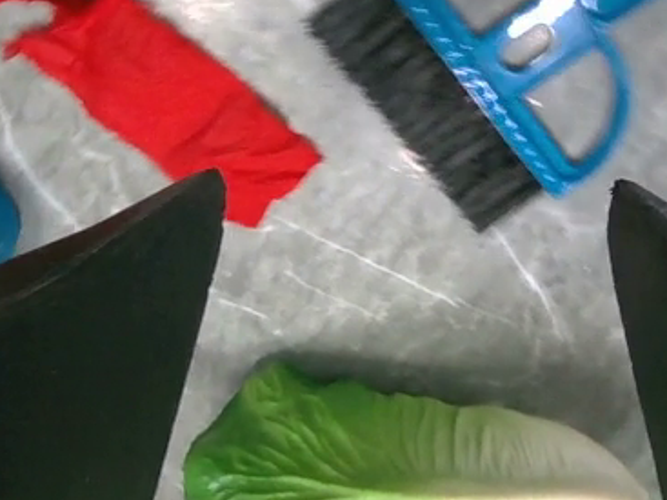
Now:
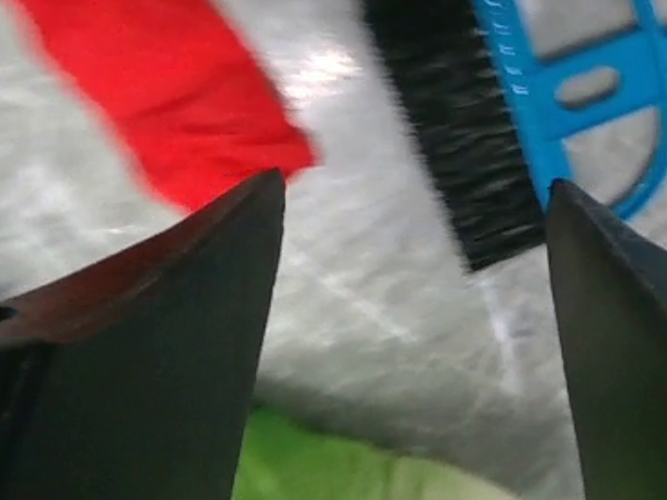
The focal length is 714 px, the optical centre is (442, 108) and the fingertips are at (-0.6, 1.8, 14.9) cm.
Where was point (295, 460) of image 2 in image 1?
[367, 414]
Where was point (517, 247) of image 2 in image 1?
[513, 201]
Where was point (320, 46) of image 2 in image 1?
[291, 65]
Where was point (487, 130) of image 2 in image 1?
[450, 104]
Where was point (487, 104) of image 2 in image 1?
[442, 82]
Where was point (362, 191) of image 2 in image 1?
[366, 178]
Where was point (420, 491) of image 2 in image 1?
[482, 431]
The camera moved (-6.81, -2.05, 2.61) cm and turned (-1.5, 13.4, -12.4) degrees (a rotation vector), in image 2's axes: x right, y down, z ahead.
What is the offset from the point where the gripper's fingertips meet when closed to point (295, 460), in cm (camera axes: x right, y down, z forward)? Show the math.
In image 1: (367, 414)
Lens distortion: small
Without the rotation = (367, 414) rotated by (1.5, -13.4, 12.4) degrees = (126, 368)
Disparity in x = 126 - 295 = -169 px
Pixels from centre = 126 - 442 = -316 px
Depth = (focal length * move right - pixels from centre * move ahead) / disparity = (714 * (-6.81) - (-316) * 2.61) / (-169) = (-4862.34 - (-824.76)) / (-169) = -4037.58 / (-169) = 23.9 cm
Right of the camera = (x - centre x) * depth / focal length = (295 - 442) * 23.9 / 714 = -4.9 cm
Down from the camera = (y - centre y) * depth / focal length = (460 - 108) * 23.9 / 714 = 11.8 cm
From the fingertips = (right, down, depth) - fingertips = (-4.9, 11.8, 23.9) - (-0.6, 1.8, 14.9) = (-4.3, 10.0, 9.0) cm
Between the fingers? no
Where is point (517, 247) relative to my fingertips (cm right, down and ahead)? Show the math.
In image 1: (513, 201)
Lens distortion: small
Without the rotation = (513, 201) rotated by (1.5, -13.4, 12.4) degrees = (327, 178)
Disparity in x = 327 - 517 = -190 px
Pixels from centre = 327 - 442 = -115 px
Depth = (focal length * move right - pixels from centre * move ahead) / disparity = (714 * (-6.81) - (-115) * 2.61) / (-190) = (-4862.34 - (-300.15)) / (-190) = -4562.19 / (-190) = 24.0 cm
Right of the camera = (x - centre x) * depth / focal length = (517 - 442) * 24.0 / 714 = 2.5 cm
Down from the camera = (y - centre y) * depth / focal length = (247 - 108) * 24.0 / 714 = 4.7 cm
From the fingertips = (right, down, depth) - fingertips = (2.5, 4.7, 24.0) - (-0.6, 1.8, 14.9) = (3.1, 2.9, 9.1) cm
Between the fingers? no
